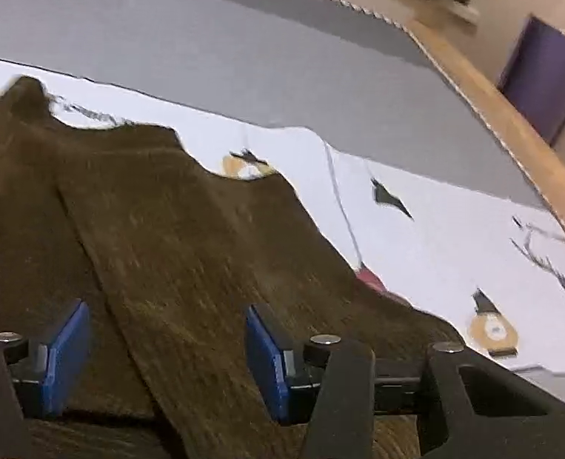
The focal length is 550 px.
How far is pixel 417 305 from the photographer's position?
1.633 ft

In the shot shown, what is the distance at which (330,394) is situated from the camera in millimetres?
82

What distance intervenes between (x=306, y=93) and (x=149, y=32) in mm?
244

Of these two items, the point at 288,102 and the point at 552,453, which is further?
the point at 288,102

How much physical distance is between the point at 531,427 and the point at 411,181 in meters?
0.638

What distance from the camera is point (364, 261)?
518 mm

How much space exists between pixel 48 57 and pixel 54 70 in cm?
3.3

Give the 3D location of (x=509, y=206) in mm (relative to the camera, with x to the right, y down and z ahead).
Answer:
(331, -28, 761)

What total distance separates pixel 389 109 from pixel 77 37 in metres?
0.496

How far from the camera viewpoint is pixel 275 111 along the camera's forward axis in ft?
2.283

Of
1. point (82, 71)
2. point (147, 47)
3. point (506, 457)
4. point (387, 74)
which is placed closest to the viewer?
point (506, 457)

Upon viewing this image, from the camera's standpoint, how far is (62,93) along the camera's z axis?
53.3 cm

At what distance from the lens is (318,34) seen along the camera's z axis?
3.497 ft

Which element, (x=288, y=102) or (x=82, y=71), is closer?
(x=82, y=71)

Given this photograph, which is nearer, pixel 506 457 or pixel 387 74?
pixel 506 457

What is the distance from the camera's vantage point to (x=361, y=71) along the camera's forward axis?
0.971 metres

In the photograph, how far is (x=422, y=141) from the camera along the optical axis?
820mm

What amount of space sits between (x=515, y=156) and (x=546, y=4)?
2.214ft

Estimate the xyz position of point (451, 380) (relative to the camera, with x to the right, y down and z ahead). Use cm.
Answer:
(2.8, 2.5, 8.7)

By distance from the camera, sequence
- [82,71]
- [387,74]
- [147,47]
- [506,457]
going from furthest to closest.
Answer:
1. [387,74]
2. [147,47]
3. [82,71]
4. [506,457]

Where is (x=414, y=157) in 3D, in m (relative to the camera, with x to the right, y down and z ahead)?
(0.187, -0.097, 0.761)

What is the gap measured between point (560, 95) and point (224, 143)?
100.6cm

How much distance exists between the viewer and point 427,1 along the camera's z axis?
137.6 centimetres
